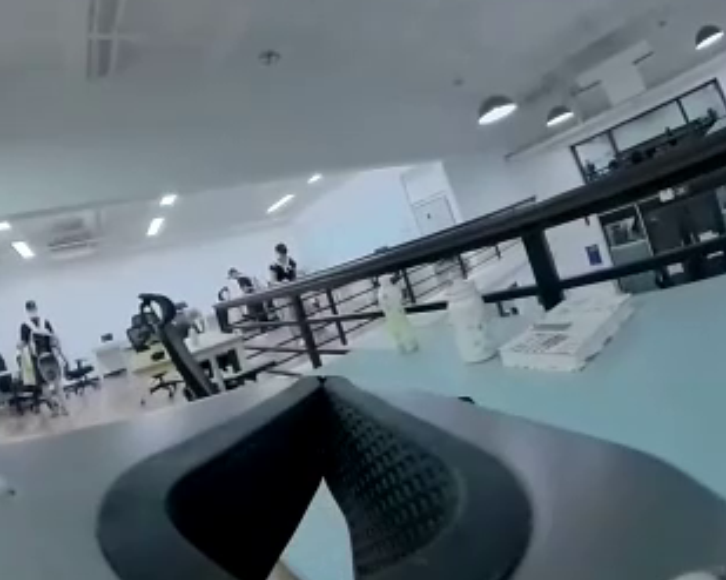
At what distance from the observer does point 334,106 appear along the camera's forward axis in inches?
161.54

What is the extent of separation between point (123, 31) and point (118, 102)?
2.285 ft

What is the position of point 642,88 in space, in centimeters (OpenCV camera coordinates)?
(472.1, -296.2, 442.7)

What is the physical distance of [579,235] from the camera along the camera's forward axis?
7336mm

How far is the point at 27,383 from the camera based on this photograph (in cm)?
480.2

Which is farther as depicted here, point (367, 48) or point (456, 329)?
point (367, 48)

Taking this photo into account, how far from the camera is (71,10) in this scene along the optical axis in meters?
1.567

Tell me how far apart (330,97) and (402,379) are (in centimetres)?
418.3

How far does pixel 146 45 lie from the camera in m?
2.454

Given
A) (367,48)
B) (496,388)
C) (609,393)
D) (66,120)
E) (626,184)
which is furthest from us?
(367,48)

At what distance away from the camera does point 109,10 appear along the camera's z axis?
176.5cm

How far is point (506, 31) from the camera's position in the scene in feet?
13.438

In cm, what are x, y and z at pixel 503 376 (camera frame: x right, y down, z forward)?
(26.3, 16.9, 67.1)

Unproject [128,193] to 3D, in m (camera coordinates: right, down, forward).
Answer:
(-2.195, -0.808, 2.801)

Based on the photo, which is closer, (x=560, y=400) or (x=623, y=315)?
(x=560, y=400)

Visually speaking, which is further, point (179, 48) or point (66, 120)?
point (179, 48)

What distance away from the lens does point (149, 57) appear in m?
2.609

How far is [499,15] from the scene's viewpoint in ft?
12.020

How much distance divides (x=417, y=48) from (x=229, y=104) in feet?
8.773

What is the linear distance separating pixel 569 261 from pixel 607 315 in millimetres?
7851

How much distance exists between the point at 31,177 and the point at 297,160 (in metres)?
2.791

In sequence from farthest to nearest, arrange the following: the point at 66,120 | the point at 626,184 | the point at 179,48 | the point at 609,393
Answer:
the point at 179,48, the point at 66,120, the point at 626,184, the point at 609,393

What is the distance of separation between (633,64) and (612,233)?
3.901m
